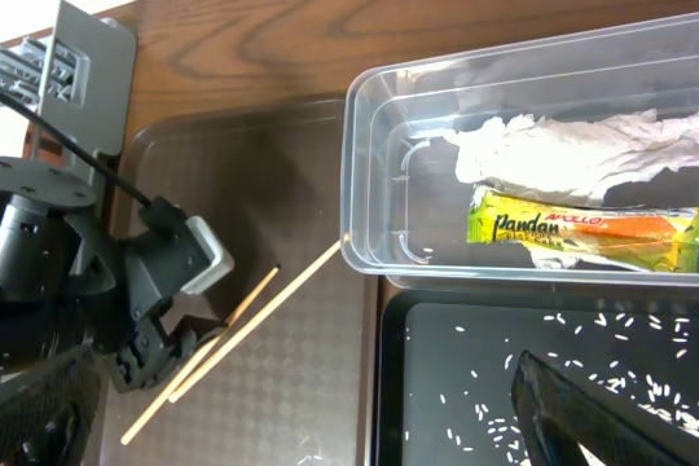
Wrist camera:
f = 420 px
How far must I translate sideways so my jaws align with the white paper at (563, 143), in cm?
Right by 17.5 centimetres

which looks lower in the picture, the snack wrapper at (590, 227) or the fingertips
The fingertips

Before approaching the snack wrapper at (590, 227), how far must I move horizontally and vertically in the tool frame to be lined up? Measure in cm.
Right by 18.9 centimetres, down by 4.0 centimetres

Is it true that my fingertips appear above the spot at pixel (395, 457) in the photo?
Yes

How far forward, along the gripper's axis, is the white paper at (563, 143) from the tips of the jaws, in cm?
Approx. 20.8 centimetres

